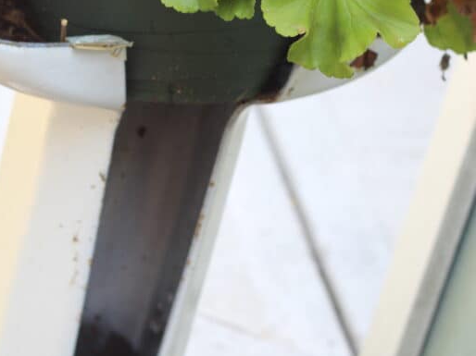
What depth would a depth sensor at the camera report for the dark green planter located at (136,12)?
1097 millimeters

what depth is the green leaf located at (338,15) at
1054 millimeters

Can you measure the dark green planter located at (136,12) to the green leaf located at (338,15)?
143 millimeters

